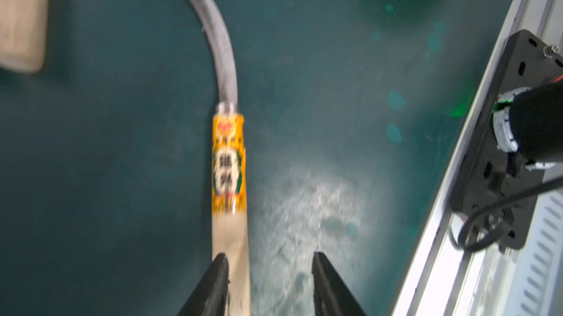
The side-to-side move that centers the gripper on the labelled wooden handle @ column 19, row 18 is 153 millimetres left.
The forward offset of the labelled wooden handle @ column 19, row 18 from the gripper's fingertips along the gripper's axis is 87 millimetres.
